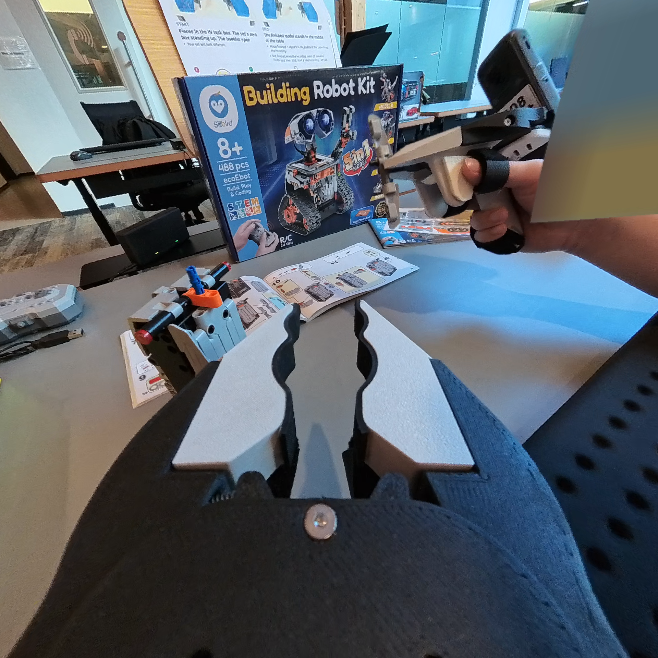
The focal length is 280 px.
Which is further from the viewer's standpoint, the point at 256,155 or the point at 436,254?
the point at 436,254

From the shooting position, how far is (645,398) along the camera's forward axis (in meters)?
0.186

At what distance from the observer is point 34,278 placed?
464mm

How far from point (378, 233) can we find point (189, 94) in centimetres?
31.2

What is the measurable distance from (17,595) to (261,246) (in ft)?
1.359

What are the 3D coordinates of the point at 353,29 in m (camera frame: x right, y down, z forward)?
(0.217, -2.650, 2.441)

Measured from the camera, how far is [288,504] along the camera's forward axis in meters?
0.052

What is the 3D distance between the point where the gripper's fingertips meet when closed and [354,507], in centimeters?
11.2

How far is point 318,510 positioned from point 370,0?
5.631 meters

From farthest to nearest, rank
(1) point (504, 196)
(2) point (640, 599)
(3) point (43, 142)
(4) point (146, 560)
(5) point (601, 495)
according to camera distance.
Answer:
(3) point (43, 142), (1) point (504, 196), (5) point (601, 495), (2) point (640, 599), (4) point (146, 560)

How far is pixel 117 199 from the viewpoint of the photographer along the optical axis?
367.8cm

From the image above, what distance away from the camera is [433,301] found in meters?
0.327

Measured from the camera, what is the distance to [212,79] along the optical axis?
0.311 meters

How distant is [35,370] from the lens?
11.30 inches

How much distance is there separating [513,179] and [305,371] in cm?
24.2

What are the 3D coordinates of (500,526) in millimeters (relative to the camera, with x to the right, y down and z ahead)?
(33, 38, 52)

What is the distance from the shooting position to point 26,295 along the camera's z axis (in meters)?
0.335

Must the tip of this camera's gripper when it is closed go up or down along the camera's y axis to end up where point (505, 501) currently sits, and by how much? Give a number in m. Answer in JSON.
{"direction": "down", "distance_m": 0.050}

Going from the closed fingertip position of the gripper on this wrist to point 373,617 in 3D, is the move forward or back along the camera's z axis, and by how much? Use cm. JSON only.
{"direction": "back", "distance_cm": 11.3}

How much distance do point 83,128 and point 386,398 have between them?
474.6cm

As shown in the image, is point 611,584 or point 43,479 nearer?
point 611,584

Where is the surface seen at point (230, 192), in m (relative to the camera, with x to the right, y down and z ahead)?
(-0.137, -0.189, 0.383)

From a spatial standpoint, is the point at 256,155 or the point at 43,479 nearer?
the point at 43,479

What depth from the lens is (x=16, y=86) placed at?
9.059ft

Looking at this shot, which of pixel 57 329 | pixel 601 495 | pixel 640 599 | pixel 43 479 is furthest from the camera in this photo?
pixel 57 329

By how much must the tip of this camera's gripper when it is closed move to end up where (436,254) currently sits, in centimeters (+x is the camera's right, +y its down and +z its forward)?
(16.3, -9.8, 26.5)

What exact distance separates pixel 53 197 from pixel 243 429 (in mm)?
4836
